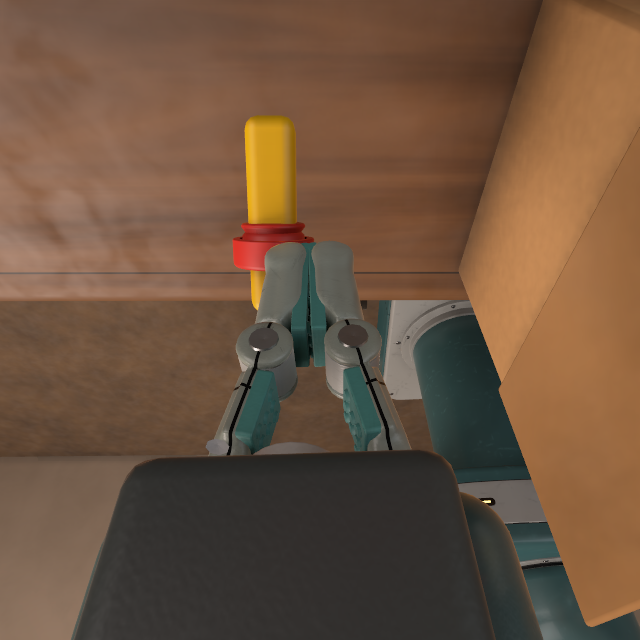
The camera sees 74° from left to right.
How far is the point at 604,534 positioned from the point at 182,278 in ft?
0.756

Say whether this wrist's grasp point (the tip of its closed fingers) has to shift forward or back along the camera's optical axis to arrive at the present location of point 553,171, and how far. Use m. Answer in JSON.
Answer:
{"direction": "forward", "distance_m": 0.035}

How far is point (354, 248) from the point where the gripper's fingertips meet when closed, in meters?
0.130

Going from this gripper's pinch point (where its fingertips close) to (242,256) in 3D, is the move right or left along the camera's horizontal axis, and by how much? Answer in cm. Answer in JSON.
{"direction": "left", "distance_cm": 2.1}

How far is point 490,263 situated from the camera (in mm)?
209

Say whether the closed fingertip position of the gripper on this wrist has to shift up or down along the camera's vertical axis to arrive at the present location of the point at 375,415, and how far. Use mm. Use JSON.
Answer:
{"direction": "down", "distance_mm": 28}

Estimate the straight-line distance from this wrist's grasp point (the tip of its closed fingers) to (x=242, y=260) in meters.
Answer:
0.026

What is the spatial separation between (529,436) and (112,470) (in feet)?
7.106

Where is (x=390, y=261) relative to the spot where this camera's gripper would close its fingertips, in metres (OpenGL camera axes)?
(0.044, 0.025, -0.132)

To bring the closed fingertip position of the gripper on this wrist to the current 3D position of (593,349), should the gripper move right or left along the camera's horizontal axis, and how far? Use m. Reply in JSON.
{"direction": "right", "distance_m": 0.084}

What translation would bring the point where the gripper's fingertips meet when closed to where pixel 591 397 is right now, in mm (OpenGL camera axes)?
(84, -33, -7)

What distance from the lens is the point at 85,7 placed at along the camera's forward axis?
0.162 m

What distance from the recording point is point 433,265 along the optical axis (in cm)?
25.4

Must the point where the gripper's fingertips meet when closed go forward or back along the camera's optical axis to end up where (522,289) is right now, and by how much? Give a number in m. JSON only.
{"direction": "forward", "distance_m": 0.057}

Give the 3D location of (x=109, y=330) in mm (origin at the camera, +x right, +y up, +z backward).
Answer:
(-687, -34, -1393)

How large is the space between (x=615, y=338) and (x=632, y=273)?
0.018 m

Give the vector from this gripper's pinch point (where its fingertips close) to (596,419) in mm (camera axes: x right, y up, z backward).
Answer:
(84, -39, -5)

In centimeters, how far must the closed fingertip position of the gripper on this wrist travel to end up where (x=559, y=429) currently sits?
9.8

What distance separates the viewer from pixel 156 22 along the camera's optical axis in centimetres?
16.6

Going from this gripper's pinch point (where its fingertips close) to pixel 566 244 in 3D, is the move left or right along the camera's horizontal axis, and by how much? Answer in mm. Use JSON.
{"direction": "right", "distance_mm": 87}
